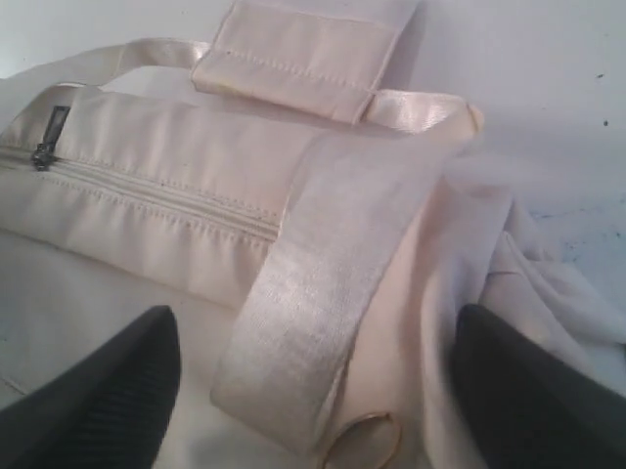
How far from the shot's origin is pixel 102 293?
0.219 m

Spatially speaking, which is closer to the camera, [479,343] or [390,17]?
[479,343]

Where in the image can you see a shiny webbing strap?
(323, 294)

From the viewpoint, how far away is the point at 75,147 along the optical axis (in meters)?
0.236

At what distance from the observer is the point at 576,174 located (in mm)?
219

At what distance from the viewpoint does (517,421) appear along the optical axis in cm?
8.8

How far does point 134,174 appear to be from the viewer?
0.220 metres

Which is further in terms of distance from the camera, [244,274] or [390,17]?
[390,17]

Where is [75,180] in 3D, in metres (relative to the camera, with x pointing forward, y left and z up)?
(0.230, 0.112, 0.017)

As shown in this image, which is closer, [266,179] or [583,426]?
[583,426]

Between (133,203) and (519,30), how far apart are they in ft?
0.660

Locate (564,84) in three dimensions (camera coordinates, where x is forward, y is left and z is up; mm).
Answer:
(227, -118, 61)

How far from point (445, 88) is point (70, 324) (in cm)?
21.2

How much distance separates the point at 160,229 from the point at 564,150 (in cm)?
18.4

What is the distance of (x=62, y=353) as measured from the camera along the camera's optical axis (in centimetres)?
21.4

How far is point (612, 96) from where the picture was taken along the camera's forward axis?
8.59 inches

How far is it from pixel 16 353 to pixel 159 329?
6.33 inches

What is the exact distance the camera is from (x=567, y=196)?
219mm
